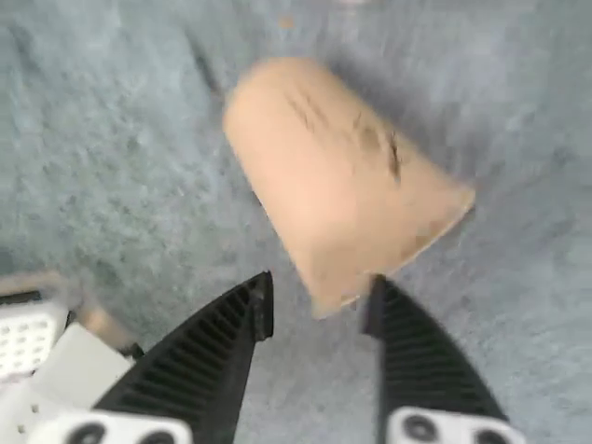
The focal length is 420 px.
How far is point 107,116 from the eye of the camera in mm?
210

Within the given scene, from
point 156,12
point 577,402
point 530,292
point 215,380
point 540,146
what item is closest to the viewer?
point 215,380

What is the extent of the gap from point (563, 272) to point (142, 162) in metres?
0.254

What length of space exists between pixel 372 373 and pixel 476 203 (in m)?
0.131

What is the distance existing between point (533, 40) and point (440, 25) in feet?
0.156

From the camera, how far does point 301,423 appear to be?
29.6 centimetres

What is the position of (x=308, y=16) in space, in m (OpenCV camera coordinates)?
(0.006, -0.095, 0.195)

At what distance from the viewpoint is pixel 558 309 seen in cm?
26.6

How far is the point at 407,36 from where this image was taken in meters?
0.200

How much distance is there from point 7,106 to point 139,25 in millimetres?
78

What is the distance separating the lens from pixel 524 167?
0.749 feet

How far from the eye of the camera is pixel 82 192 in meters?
0.225

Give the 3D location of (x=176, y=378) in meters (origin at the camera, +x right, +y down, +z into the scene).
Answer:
(-0.025, 0.032, 0.088)

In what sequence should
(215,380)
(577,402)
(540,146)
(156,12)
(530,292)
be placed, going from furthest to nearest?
(577,402) → (530,292) → (540,146) → (156,12) → (215,380)

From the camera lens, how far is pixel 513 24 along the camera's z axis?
7.84 inches

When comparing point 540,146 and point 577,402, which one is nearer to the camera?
point 540,146

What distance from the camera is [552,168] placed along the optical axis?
9.01 inches

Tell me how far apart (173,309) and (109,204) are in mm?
72

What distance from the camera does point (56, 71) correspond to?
20.2 centimetres

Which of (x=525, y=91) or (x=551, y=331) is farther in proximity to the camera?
(x=551, y=331)

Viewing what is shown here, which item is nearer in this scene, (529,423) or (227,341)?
(227,341)

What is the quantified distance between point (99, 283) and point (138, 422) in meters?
0.193

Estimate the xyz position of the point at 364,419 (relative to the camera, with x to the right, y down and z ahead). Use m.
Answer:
(0.049, 0.139, 0.297)
